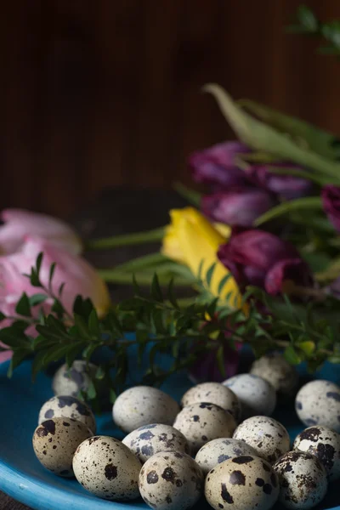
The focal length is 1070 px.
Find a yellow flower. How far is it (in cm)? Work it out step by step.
Location: (200, 249)
Edges: (172, 209), (240, 306)
Span in pixels = √((240 - 172)² + (306 - 209)²) = 118 px
Actual span ≈ 6.6 cm
Distance from the camera = focal length · actual span / span in pixels = 1070 · 6.6 / 118 = 59.8 cm
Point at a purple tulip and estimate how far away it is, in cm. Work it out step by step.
Location: (263, 261)
Edges: (220, 246), (311, 278)
Span in pixels = √((311 - 220)² + (278 - 246)²) = 96 px
Actual span ≈ 5.0 cm
Distance from the camera = focal length · actual span / span in pixels = 1070 · 5.0 / 96 = 55.7 cm
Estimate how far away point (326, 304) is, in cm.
55.8
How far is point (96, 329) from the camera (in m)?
0.48
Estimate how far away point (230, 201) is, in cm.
63.4
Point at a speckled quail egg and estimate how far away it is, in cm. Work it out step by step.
Location: (107, 468)
Edges: (79, 445), (138, 495)
Span in pixels = √((138 - 79)² + (495 - 445)²) = 77 px
Actual span ≈ 3.1 cm
Distance from the camera = focal length · actual span / span in pixels = 1070 · 3.1 / 77 = 43.1 cm
